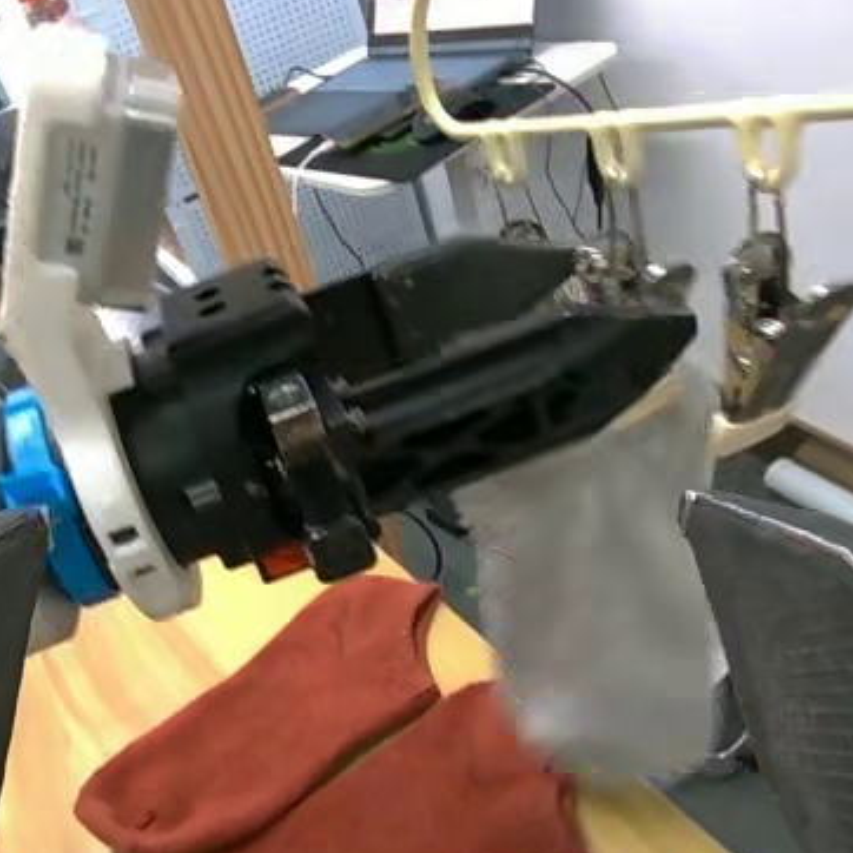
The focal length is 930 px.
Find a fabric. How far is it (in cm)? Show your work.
Position in the image: (340, 679)
Edges: (122, 850), (440, 599)
Size in pixels = √((440 - 122)² + (850 - 599)²) = 405 px
True size ≈ 18.8 cm
Distance = focal length × true size / size in pixels = 930 × 18.8 / 405 = 43.2 cm
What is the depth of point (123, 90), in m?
0.157
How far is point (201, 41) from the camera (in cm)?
52.0
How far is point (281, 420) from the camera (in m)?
0.174
